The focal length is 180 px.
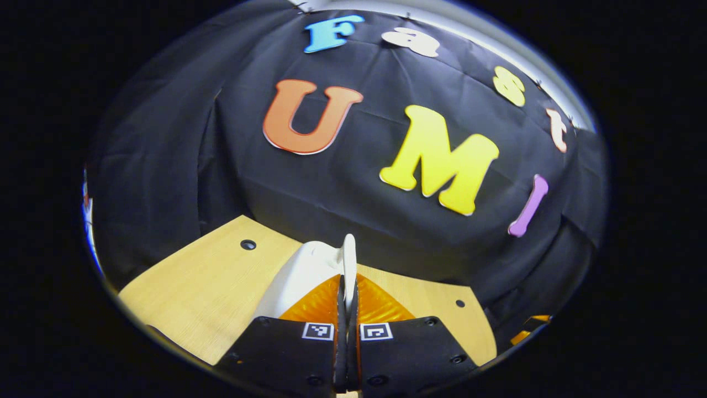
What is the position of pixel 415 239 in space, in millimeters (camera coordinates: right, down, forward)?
(203, 143, 534)

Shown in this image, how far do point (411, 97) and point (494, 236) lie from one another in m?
0.643

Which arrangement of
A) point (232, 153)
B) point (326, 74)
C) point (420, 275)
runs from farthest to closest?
1. point (420, 275)
2. point (232, 153)
3. point (326, 74)

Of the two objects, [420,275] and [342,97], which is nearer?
[342,97]

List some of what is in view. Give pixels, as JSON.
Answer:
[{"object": "thin white handle", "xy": [349, 260]}]

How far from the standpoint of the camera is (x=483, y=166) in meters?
0.440

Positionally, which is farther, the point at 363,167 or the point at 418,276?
the point at 418,276

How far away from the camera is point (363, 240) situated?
0.556 meters

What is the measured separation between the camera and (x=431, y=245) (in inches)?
21.04

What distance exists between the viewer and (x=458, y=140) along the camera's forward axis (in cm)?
43.1

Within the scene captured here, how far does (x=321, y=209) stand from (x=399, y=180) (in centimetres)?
25.8

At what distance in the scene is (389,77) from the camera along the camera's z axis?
1.317ft

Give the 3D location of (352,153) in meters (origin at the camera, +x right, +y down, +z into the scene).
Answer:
(-0.002, -0.154, 0.483)

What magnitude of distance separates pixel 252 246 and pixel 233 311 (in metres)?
0.256

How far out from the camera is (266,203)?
1.789ft

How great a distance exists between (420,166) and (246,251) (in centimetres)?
57.8

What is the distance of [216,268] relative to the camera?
12.10 inches

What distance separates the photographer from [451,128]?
424 mm
